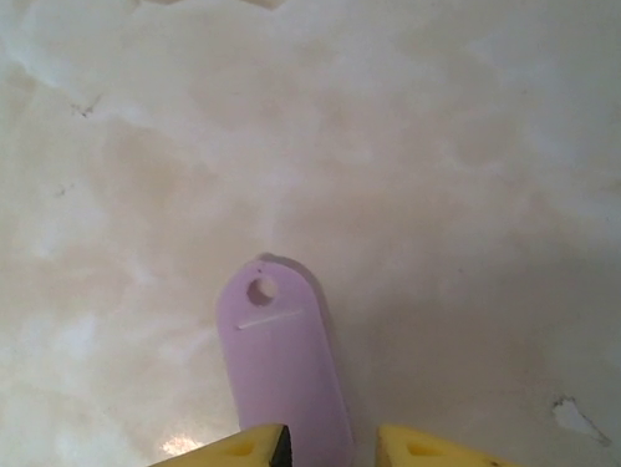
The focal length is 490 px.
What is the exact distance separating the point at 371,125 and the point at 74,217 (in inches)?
2.92

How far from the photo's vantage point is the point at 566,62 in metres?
0.09

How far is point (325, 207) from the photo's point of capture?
0.340 ft

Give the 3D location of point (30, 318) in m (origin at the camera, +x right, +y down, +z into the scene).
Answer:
(-0.069, 0.021, 0.121)

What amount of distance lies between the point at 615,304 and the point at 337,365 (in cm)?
5.4

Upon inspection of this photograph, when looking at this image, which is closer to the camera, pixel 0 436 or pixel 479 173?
pixel 479 173

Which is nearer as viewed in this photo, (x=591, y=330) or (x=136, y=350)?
(x=591, y=330)

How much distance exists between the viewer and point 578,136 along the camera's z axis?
3.61 inches

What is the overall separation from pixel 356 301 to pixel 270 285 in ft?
0.06

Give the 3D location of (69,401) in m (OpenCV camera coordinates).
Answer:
(-0.058, 0.040, 0.116)

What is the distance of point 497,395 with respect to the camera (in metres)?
0.09

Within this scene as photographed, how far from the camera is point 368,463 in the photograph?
9.7 cm

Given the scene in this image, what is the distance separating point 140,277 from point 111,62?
52mm

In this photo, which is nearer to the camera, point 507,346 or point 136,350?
point 507,346

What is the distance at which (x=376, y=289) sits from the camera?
0.10 m

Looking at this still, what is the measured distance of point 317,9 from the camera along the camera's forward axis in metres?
0.11

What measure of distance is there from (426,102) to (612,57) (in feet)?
0.12

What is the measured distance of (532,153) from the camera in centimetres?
9.4

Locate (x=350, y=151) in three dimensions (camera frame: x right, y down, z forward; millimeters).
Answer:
(8, -17, 103)

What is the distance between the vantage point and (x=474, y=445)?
0.09 meters
